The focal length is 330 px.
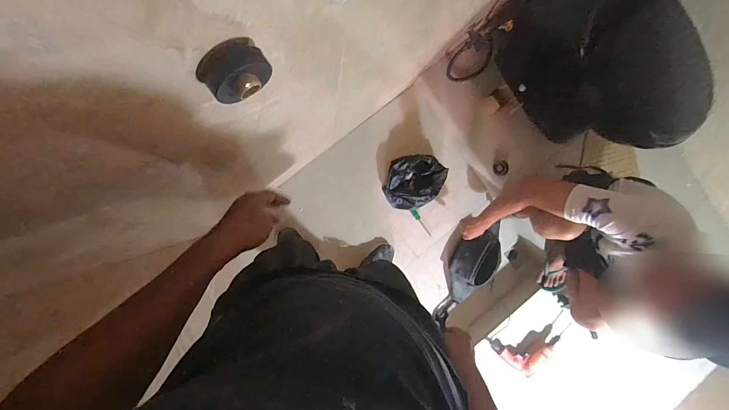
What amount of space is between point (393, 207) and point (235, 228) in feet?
3.231

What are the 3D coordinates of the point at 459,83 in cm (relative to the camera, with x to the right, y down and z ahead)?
(37.8, -48.4, 130.5)

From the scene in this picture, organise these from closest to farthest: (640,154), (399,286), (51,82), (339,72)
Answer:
(51,82) → (339,72) → (399,286) → (640,154)

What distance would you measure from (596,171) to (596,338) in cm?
74.7

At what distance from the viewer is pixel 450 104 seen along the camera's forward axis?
135.0 centimetres

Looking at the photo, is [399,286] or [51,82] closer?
[51,82]

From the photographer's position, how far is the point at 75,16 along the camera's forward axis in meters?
0.174

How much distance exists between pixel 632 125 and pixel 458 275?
2.645 ft

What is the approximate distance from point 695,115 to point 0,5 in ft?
4.345

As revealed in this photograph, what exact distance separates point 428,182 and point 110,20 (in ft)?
4.086

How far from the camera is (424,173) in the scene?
1358mm

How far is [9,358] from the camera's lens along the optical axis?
0.436 meters

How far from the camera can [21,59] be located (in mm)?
173

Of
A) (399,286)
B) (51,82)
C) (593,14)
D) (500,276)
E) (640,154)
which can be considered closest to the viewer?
(51,82)

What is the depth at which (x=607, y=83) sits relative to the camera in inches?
43.44

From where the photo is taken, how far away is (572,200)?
88.2cm

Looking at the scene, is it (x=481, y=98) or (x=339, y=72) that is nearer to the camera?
(x=339, y=72)

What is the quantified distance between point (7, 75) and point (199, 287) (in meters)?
0.308

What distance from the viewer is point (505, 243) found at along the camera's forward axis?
1.517 m

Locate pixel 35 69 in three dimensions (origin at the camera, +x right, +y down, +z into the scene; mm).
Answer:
(-185, -76, 185)

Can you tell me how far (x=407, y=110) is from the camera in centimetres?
139.5

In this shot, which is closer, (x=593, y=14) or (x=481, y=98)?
(x=593, y=14)

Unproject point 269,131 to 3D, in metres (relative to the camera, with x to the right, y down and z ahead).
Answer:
(-0.170, -0.131, 0.589)
